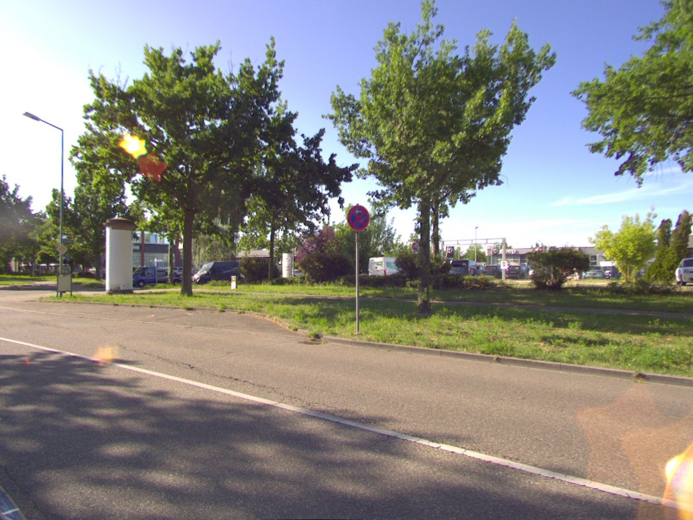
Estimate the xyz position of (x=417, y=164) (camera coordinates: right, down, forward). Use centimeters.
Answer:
(186, -245, 1158)

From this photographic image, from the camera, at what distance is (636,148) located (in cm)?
1733

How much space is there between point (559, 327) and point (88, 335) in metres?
11.2

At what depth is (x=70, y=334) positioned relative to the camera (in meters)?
10.2

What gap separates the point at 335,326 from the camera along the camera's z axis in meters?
11.3

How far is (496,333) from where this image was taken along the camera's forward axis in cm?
944

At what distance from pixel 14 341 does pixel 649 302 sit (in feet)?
61.5

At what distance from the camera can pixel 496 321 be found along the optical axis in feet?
34.1

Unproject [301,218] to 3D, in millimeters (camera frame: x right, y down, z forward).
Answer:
(-2699, -2390, 25408)

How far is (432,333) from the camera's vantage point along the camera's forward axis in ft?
32.3

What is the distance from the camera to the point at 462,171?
13.1 meters

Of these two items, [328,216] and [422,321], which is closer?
[422,321]

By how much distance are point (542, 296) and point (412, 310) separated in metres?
7.73

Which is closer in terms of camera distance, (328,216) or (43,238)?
(328,216)

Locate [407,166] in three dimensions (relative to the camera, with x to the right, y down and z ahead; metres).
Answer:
(1.75, -2.62, 12.55)

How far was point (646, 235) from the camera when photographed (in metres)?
25.3

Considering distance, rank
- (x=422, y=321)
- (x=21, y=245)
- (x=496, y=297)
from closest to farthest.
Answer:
(x=422, y=321) < (x=496, y=297) < (x=21, y=245)

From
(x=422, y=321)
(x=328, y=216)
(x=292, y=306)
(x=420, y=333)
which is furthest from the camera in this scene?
(x=328, y=216)

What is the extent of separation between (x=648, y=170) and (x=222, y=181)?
743 inches

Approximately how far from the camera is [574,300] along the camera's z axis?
16.6 m

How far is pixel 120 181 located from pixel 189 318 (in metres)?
6.97

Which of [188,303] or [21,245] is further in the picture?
[21,245]

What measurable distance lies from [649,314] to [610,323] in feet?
11.1
